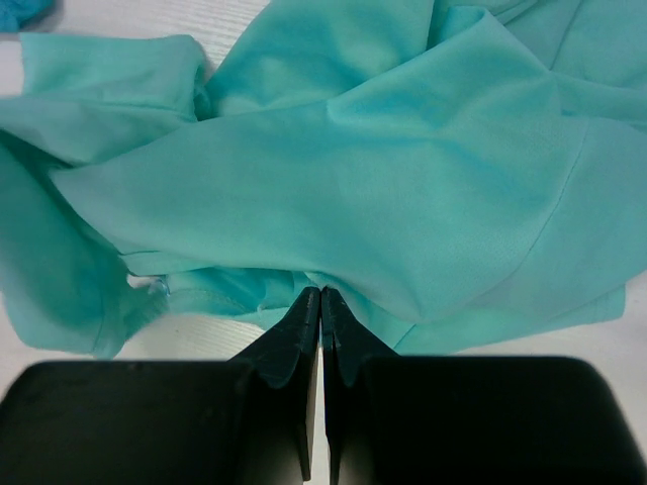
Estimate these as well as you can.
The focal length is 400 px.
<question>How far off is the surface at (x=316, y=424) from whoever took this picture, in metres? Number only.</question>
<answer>0.089</answer>
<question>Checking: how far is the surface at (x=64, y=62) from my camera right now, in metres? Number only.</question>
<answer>0.252</answer>
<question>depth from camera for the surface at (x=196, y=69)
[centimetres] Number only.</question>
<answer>22.8</answer>
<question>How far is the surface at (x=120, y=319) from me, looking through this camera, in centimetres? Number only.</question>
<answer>22.7</answer>
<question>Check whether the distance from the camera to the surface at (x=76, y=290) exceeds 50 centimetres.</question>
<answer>No</answer>
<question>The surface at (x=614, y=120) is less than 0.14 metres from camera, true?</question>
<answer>No</answer>
